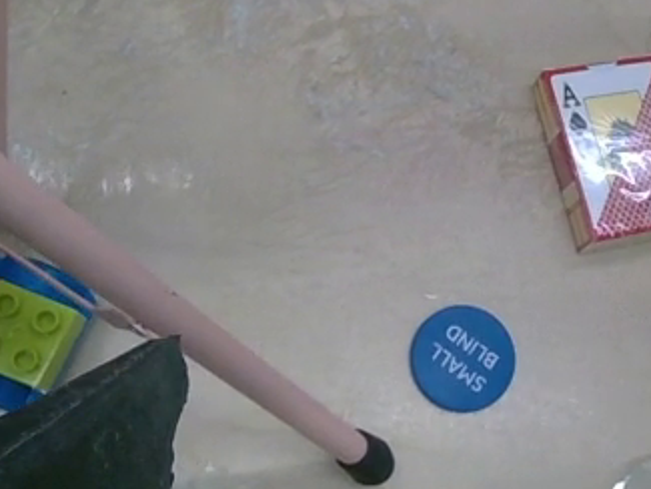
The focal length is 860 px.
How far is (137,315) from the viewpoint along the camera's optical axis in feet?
0.826

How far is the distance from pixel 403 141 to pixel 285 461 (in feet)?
0.519

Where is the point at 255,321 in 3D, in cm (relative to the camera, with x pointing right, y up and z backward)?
(-2.9, -3.4, -39.3)

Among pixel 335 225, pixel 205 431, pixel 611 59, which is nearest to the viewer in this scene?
pixel 205 431

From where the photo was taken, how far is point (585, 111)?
40.6cm

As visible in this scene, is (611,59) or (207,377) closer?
(207,377)

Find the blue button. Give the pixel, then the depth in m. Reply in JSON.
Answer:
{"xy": [461, 357], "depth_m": 0.391}

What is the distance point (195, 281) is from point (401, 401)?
10.6 centimetres

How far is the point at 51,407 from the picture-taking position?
0.115m

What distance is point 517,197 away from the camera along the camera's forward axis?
41.6 cm

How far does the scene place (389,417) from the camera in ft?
1.264

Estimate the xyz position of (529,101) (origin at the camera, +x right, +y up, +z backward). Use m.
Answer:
(0.105, 0.074, -0.430)

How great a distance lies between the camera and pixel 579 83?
0.410 meters

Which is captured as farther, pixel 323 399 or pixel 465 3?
pixel 465 3

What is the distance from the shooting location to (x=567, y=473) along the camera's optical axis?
38.2cm

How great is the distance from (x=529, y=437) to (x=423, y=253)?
0.322ft

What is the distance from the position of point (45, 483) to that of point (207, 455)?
0.914 ft

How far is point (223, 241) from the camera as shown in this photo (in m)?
0.401
